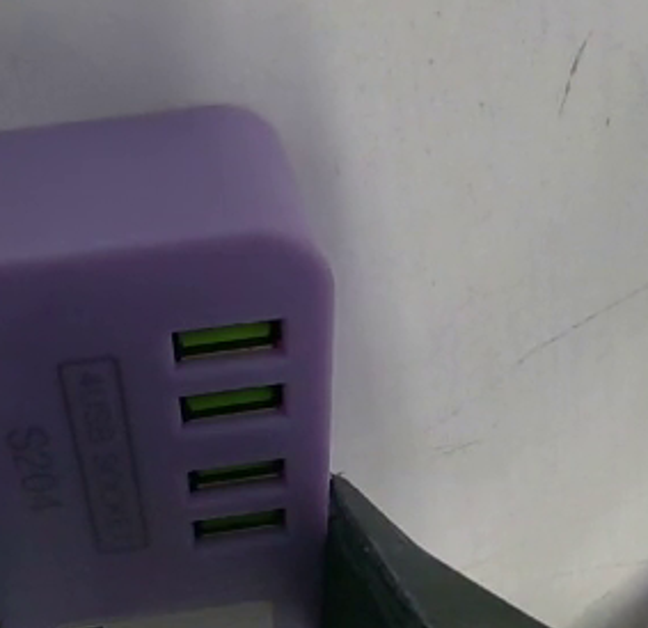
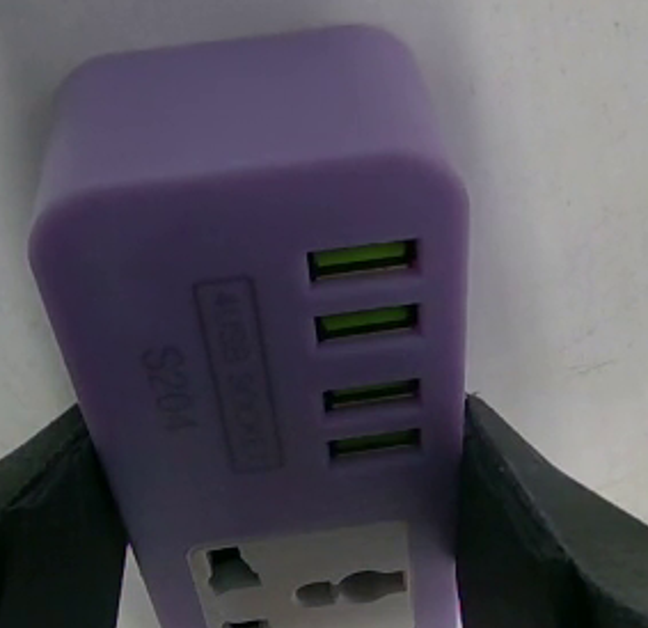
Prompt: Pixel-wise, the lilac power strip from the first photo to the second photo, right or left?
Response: Right.

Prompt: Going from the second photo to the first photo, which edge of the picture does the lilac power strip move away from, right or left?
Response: Right.

